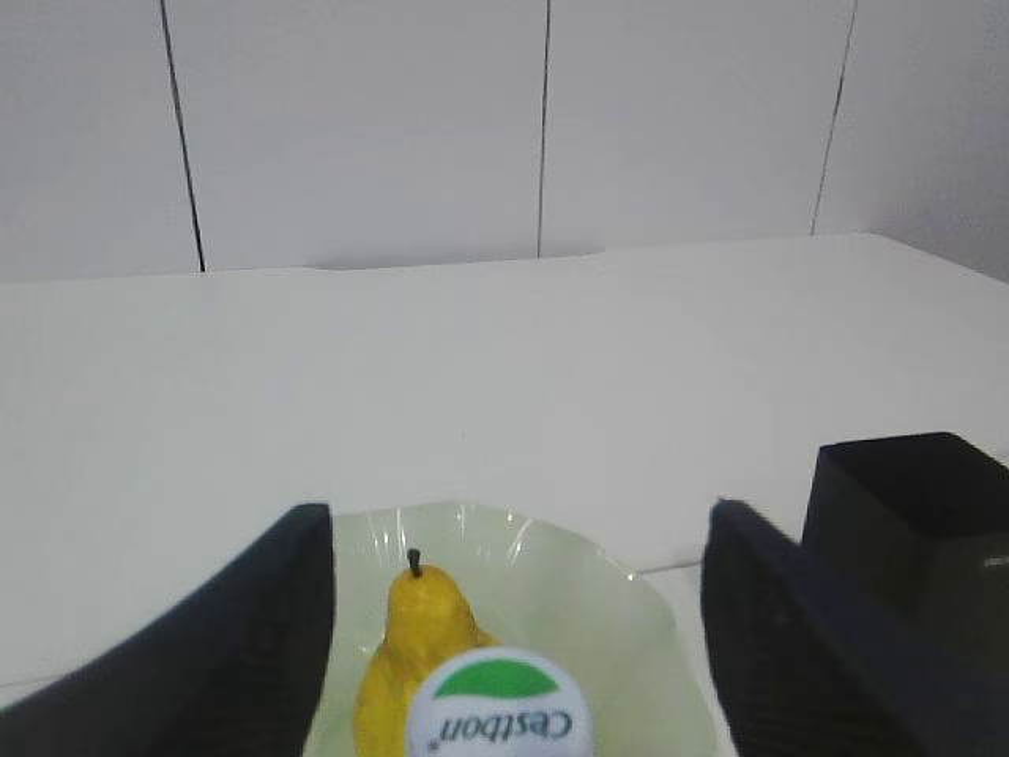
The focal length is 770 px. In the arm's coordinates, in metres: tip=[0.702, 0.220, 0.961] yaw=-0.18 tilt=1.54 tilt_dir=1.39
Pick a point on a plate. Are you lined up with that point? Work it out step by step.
Plate: at (601, 592)
Spot straight below the gripper: (507, 701)
Error right in the image ~ 0.051 m
Error up in the image ~ 0.187 m
Image right, in the arm's axes = (cos(yaw), sin(yaw)) = (cos(-0.18), sin(-0.18)) = (0.984, -0.179)
Image up, in the arm's axes = (-sin(yaw), cos(yaw)) = (0.179, 0.984)
Move = error right * image right + error up * image up = 0.051 * (0.984, -0.179) + 0.187 * (0.179, 0.984) = (0.084, 0.175) m
Goal = tip + move = (0.702, 0.220) + (0.084, 0.175) = (0.786, 0.395) m
Length of the move = sqrt(0.084**2 + 0.175**2) = 0.194 m
Lined up (within 0.02 m)? 0.194 >= 0.02, so no
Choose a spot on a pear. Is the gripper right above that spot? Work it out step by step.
Pear: at (413, 631)
Spot straight below the gripper: (507, 701)
Error right in the image ~ -0.027 m
Error up in the image ~ 0.123 m
Image right, in the arm's axes = (cos(yaw), sin(yaw)) = (cos(-0.18), sin(-0.18)) = (0.984, -0.179)
Image up, in the arm's axes = (-sin(yaw), cos(yaw)) = (0.179, 0.984)
Move = error right * image right + error up * image up = -0.027 * (0.984, -0.179) + 0.123 * (0.179, 0.984) = (-0.005, 0.126) m
Goal = tip + move = (0.702, 0.220) + (-0.005, 0.126) = (0.697, 0.346) m
Length of the move = sqrt((-0.005)**2 + 0.126**2) = 0.126 m
Lined up (within 0.02 m)? 0.126 >= 0.02, so no
